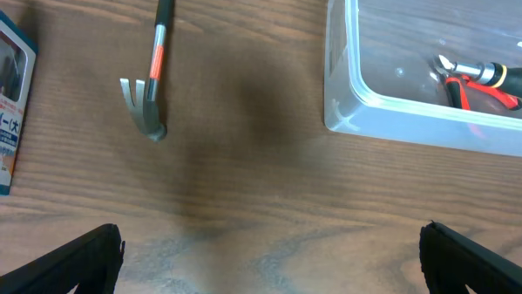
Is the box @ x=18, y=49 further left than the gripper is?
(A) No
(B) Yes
B
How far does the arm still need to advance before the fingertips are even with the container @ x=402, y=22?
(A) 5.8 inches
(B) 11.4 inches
B
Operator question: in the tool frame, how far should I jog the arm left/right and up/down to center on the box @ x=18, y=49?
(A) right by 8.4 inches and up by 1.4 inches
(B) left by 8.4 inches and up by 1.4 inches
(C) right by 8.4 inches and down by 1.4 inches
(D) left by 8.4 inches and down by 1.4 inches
B
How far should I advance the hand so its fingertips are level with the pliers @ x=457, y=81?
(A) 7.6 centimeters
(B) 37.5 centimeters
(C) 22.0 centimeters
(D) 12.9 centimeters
C
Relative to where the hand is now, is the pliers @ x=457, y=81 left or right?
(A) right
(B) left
A
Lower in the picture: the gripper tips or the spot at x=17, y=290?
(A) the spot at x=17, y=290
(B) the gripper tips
A
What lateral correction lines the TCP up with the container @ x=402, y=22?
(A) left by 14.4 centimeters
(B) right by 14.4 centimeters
B
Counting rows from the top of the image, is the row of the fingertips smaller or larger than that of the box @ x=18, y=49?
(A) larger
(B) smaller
A
